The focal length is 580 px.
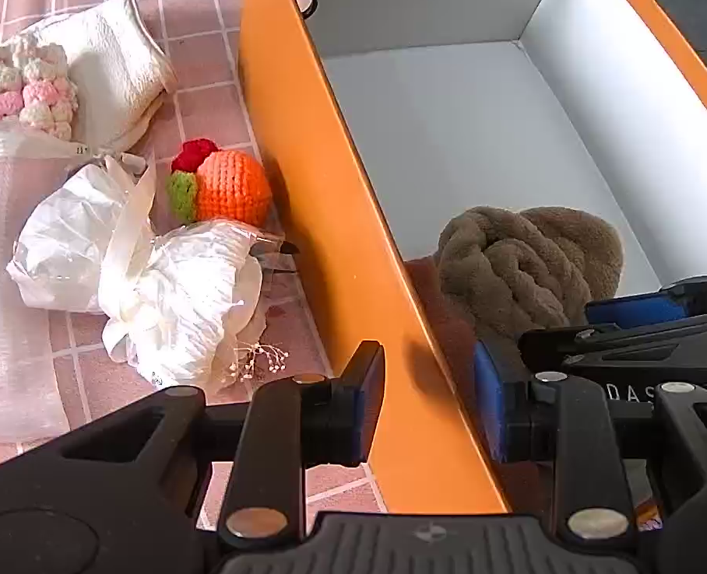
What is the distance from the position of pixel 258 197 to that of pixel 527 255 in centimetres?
12.6

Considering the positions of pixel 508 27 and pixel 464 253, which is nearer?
pixel 464 253

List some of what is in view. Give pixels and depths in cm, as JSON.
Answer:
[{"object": "white pouch", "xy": [112, 71], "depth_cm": 28.4}, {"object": "white crumpled bag", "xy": [170, 281], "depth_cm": 21.7}, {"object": "orange box", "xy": [311, 164], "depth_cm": 22.3}, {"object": "orange crochet fruit", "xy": [229, 187], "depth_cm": 25.7}]

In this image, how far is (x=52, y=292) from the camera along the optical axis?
217 mm

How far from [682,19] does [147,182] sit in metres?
1.564

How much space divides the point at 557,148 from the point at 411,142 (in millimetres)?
104

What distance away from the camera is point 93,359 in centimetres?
25.0

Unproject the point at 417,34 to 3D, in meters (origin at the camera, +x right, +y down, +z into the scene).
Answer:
(0.040, -0.166, 0.363)

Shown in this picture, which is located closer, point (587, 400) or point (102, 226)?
point (587, 400)

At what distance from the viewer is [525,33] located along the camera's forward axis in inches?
15.41

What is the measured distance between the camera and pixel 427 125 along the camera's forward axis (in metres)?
0.352

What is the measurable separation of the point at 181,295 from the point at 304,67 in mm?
96

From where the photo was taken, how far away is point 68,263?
0.215 m

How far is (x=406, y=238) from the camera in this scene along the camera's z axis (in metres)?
0.319

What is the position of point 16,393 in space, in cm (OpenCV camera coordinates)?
(-15.2, 5.1, 23.0)

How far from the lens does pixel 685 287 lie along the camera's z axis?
8.92 inches

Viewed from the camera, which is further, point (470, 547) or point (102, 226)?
point (102, 226)

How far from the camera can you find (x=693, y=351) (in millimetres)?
142
